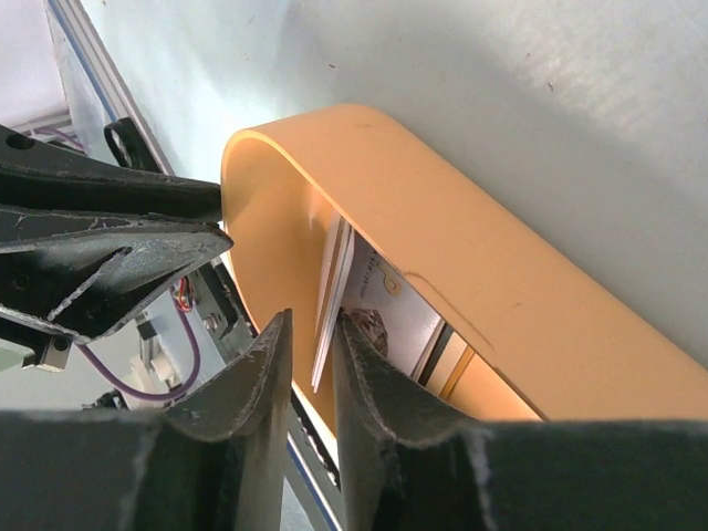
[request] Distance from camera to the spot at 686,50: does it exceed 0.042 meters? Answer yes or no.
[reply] Yes
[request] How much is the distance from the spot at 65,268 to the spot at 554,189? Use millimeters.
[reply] About 168 millimeters
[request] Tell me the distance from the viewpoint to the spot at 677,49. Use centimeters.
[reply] About 8.7 centimeters
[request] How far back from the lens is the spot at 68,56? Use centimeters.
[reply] About 47.9 centimeters
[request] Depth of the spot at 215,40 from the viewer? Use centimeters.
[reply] About 21.9 centimeters
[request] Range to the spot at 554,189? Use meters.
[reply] About 0.116 meters
